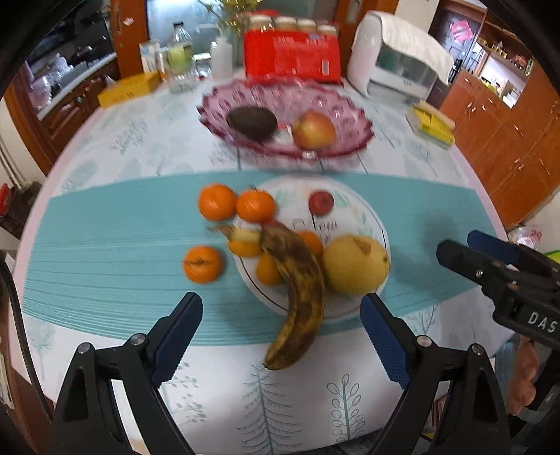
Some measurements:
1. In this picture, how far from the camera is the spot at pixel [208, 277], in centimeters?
20.0 cm
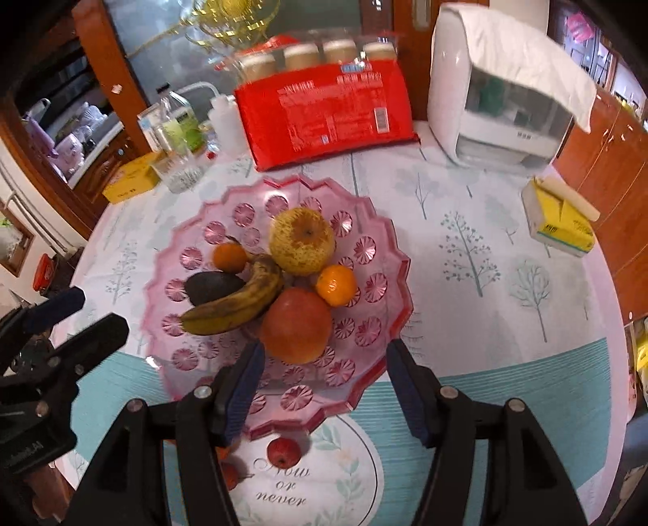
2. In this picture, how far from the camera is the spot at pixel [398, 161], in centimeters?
37.4 cm
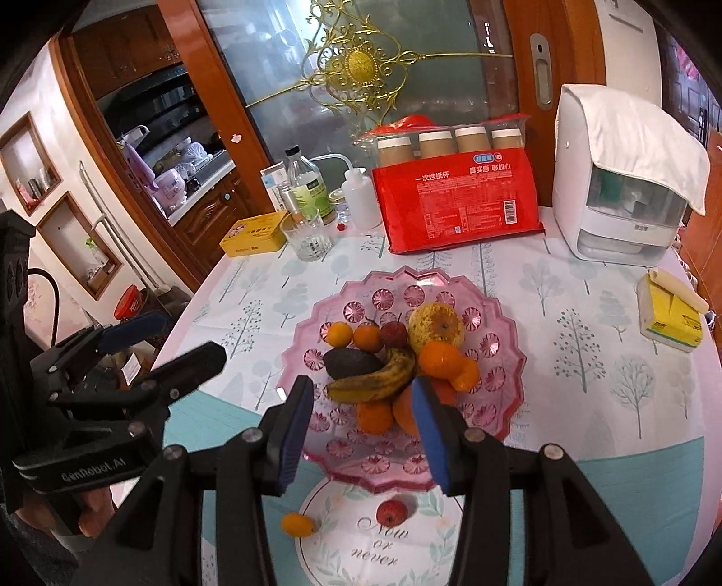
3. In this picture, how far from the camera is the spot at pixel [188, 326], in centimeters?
54.1 cm
